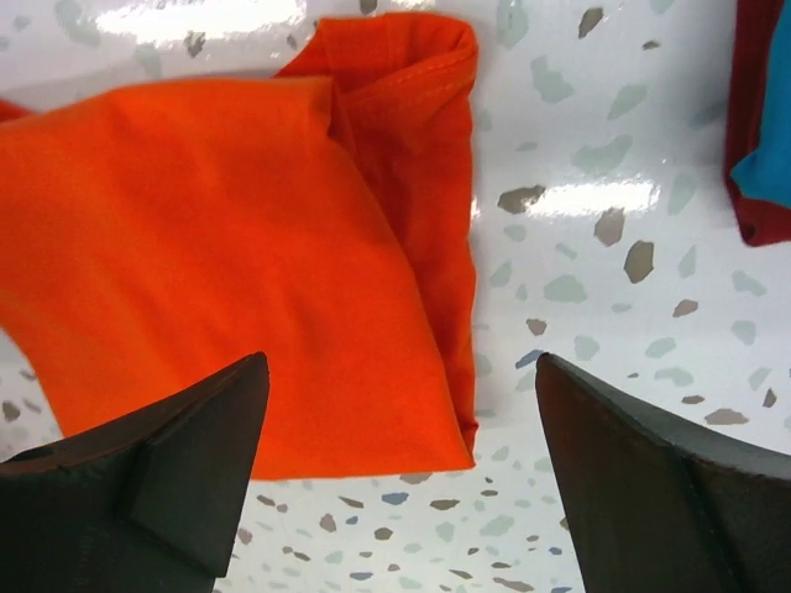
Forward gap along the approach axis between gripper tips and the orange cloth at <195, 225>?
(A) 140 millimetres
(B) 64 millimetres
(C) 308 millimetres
B
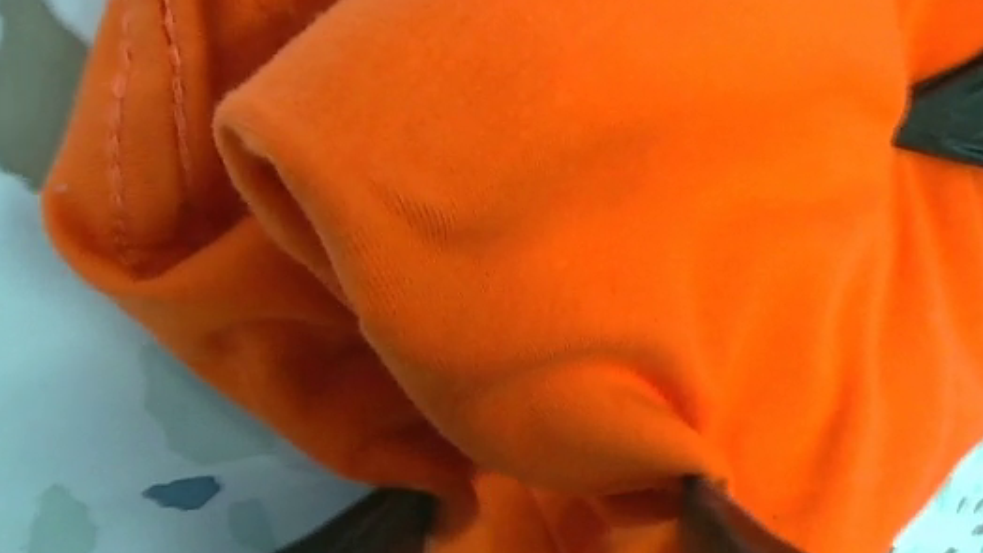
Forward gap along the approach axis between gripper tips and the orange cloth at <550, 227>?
6 millimetres
